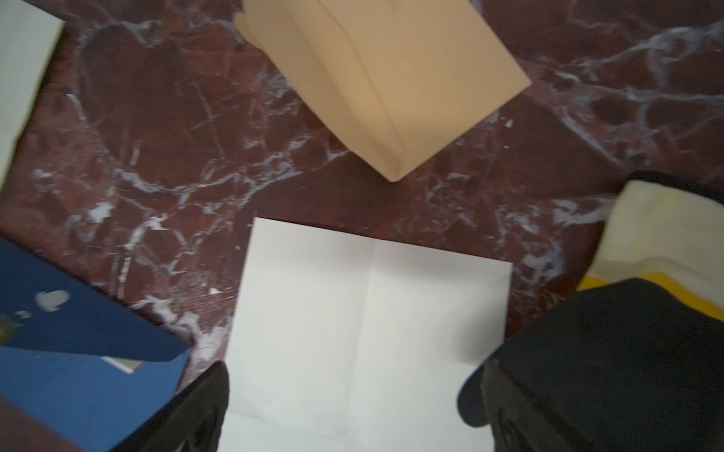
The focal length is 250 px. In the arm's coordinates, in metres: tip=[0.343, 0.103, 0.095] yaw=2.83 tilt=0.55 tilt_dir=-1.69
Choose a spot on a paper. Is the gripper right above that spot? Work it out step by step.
Paper: at (368, 322)
Spot straight below the gripper: (369, 314)
Gap right in the image ≈ -0.001 m
Gap up in the image ≈ -0.004 m
Image right, in the arm's axes = (cos(yaw), sin(yaw)) = (cos(2.83), sin(2.83)) = (-0.952, 0.307)
Image up, in the arm's axes = (-sin(yaw), cos(yaw)) = (-0.307, -0.952)
Move = gap right · image right + gap up · image up = -0.001 · (-0.952, 0.307) + (-0.004) · (-0.307, -0.952) = (0.002, 0.004) m
Goal = tip + move = (0.343, 0.103) + (0.002, 0.004) = (0.345, 0.107) m
Distance to move = √(0.002² + 0.004²) = 0.004 m
Lined up (within 0.02 m)? 0.004 < 0.02, so yes
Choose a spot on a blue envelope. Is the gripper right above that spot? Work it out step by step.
Blue envelope: at (64, 325)
Spot straight below the gripper: (369, 314)
Gap right in the image ≈ -0.215 m
Gap up in the image ≈ -0.009 m
Image right, in the arm's axes = (cos(yaw), sin(yaw)) = (cos(2.83), sin(2.83)) = (-0.952, 0.307)
Image up, in the arm's axes = (-sin(yaw), cos(yaw)) = (-0.307, -0.952)
Move = gap right · image right + gap up · image up = -0.215 · (-0.952, 0.307) + (-0.009) · (-0.307, -0.952) = (0.207, -0.057) m
Goal = tip + move = (0.343, 0.103) + (0.207, -0.057) = (0.550, 0.046) m
Distance to move = √(0.207² + (-0.057)²) = 0.215 m
Lined up (within 0.02 m)? 0.215 ≥ 0.02, so no
